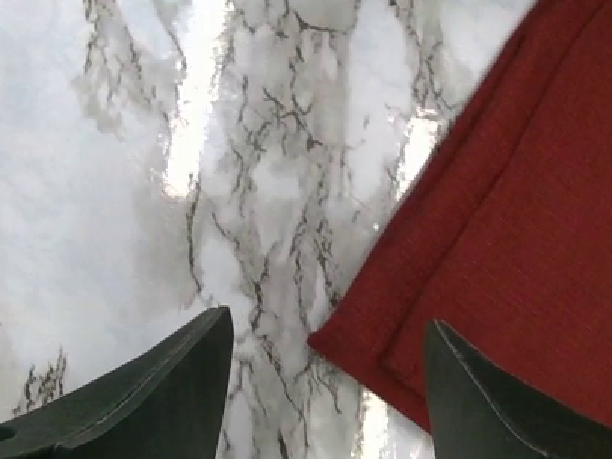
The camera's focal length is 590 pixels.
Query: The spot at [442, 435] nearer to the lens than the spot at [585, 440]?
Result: No.
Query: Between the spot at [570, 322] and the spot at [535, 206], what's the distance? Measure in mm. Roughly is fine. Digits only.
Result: 46
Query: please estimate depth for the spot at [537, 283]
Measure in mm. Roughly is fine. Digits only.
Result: 214
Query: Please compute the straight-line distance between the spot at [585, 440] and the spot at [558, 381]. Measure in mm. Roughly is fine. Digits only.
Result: 156
